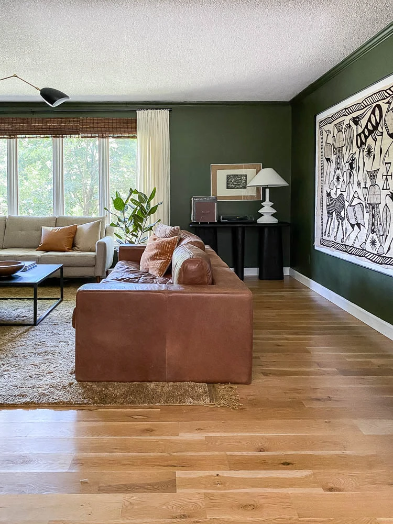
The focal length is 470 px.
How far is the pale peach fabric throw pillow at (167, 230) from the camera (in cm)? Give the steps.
Opposite edges: (154, 229), (180, 234)
Physical size: about 26.1 cm
Apparent size = sqrt((180 - 154)^2 + (234 - 229)^2) = 26 px
Distance from the camera = focal length * physical size / apparent size = 470 * 26.1 / 26 = 471.8 cm
